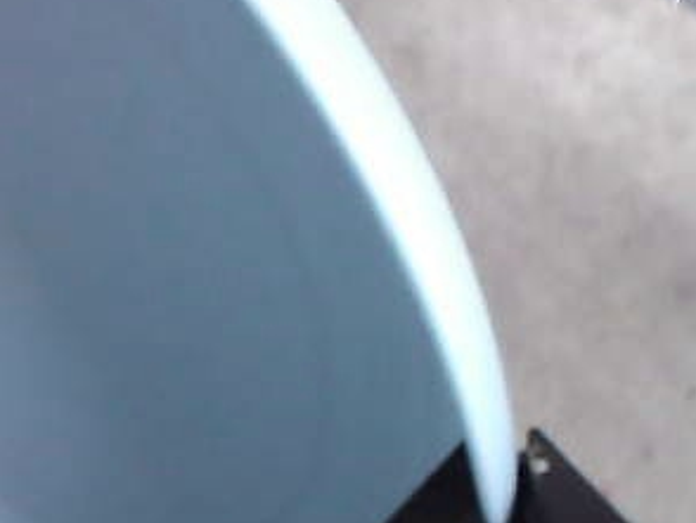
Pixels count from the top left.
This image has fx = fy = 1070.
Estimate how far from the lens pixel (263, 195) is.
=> About 131mm from the camera.
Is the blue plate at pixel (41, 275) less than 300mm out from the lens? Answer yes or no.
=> Yes.
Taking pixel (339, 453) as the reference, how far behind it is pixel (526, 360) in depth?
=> It's 344mm farther away.
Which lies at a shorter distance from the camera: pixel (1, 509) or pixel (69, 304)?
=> That would be pixel (69, 304).
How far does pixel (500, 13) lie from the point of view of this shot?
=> 716mm or so.
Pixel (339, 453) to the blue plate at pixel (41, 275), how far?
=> Estimated: 53mm.
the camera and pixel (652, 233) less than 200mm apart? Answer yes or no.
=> No.
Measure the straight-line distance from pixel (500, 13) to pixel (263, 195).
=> I get 616mm.
